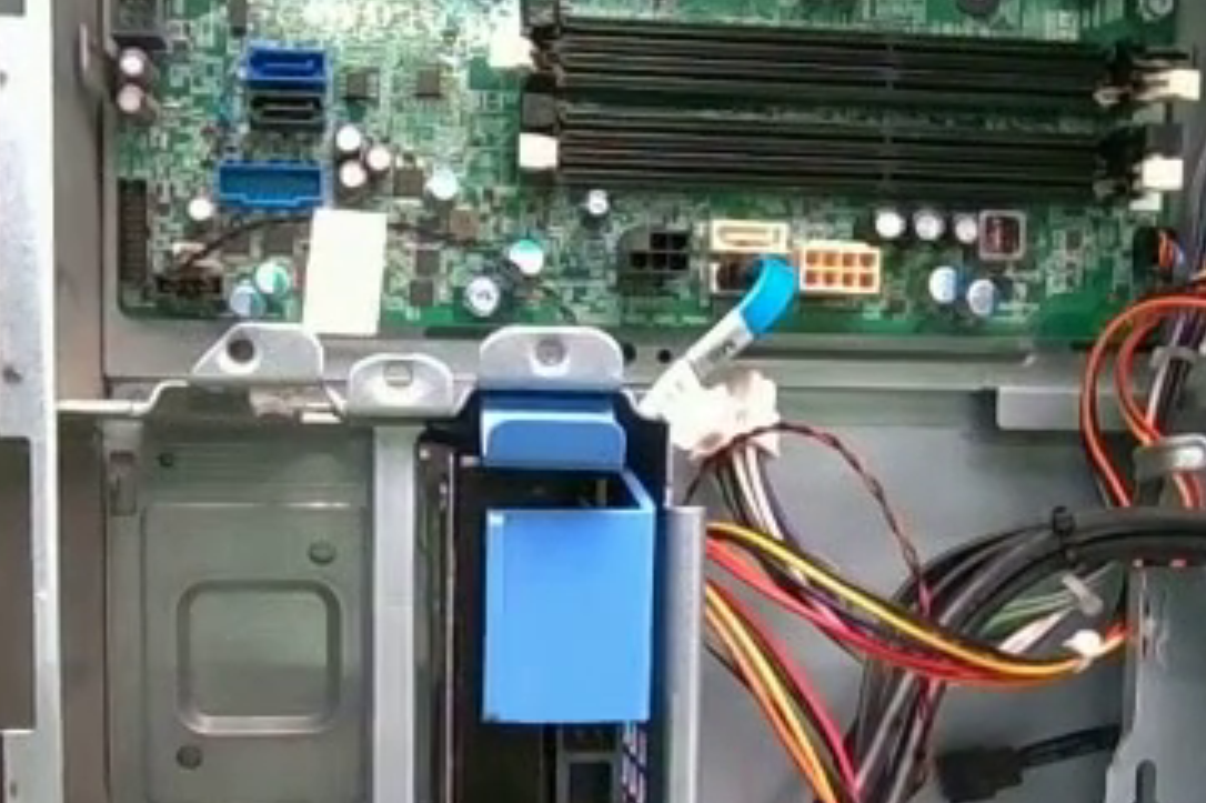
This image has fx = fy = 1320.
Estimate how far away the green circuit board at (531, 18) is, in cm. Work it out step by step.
Actual size ~ 23.9 cm
Edges: (113, 12), (1172, 28)
Size in the image = sqrt((1172 - 113)**2 + (28 - 12)**2) = 1059 px
Distance from the camera = focal length * actual size / size in the image = 1320 * 23.9 / 1059 = 29.8 cm
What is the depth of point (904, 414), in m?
0.317
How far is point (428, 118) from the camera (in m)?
0.289
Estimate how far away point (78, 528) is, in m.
0.283
